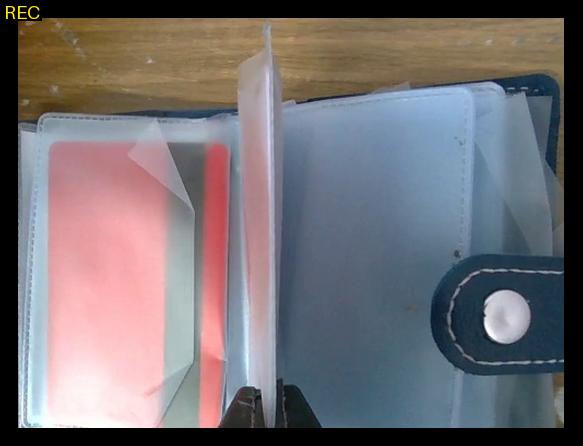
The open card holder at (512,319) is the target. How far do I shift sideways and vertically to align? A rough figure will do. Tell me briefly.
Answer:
Just 4 centimeters right and 3 centimeters up.
